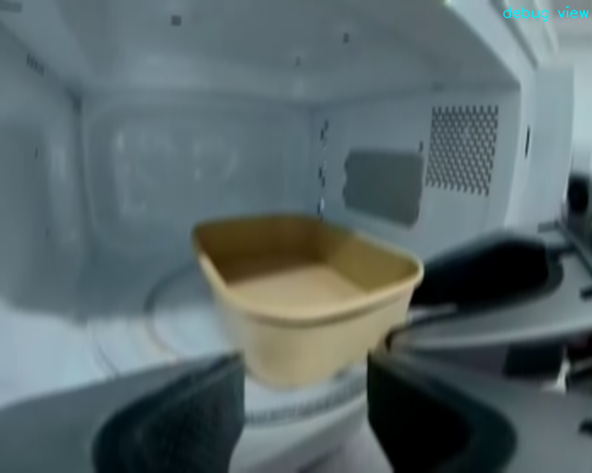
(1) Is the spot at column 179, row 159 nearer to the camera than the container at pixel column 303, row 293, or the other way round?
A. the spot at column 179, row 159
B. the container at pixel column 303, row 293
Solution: B. the container at pixel column 303, row 293
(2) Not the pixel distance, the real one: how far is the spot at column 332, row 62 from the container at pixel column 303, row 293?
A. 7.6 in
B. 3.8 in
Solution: A. 7.6 in
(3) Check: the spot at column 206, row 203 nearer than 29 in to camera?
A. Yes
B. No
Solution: A. Yes
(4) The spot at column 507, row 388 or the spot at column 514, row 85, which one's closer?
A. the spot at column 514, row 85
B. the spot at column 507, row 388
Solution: B. the spot at column 507, row 388
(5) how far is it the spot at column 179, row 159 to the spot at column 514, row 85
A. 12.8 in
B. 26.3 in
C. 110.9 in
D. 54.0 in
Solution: A. 12.8 in
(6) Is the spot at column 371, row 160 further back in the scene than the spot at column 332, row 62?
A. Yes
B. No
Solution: A. Yes
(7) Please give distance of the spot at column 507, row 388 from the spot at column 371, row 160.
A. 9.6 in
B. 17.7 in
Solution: A. 9.6 in
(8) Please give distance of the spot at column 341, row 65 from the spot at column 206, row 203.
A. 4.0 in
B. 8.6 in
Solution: B. 8.6 in
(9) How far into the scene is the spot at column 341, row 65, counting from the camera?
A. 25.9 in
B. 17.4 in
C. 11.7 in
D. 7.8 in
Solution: D. 7.8 in
